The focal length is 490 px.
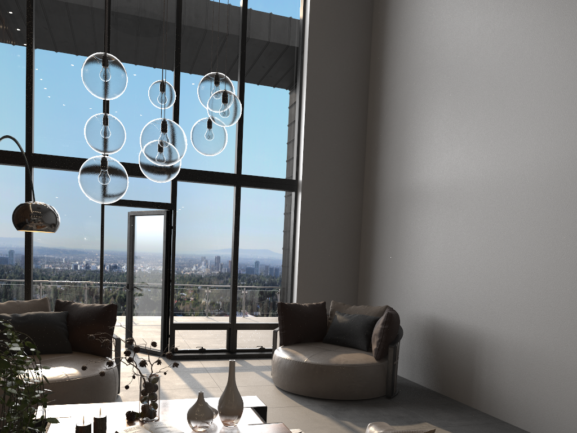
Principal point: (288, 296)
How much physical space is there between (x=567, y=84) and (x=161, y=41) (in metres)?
4.85

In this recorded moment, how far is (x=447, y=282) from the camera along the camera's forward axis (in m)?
5.28

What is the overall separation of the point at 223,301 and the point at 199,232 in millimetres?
1019

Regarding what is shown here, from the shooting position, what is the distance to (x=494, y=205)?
4.64 metres

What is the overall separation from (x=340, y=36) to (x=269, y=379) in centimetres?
482

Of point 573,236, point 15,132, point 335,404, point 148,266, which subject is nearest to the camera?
point 573,236

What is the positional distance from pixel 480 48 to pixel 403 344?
3304 mm

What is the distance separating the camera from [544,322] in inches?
160

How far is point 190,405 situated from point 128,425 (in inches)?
20.6

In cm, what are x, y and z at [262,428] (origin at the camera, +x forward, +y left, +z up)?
(293, 16, -78)

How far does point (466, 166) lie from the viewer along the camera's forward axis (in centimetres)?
503

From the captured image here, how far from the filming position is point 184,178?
21.3ft

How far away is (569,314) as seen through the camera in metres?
3.84

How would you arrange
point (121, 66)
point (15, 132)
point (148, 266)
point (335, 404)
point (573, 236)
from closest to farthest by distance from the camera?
1. point (121, 66)
2. point (573, 236)
3. point (335, 404)
4. point (15, 132)
5. point (148, 266)

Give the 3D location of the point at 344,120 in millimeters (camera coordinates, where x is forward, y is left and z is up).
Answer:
(6977, -785, 2487)

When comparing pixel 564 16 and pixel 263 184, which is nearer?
pixel 564 16

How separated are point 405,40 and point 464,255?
302cm

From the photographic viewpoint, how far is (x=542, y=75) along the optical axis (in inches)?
162

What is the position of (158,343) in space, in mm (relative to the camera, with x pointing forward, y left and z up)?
(6785, 1795, -636)

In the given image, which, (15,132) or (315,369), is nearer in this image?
(315,369)

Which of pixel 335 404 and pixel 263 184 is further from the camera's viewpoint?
pixel 263 184

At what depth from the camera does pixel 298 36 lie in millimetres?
6949

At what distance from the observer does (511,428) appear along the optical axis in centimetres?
428
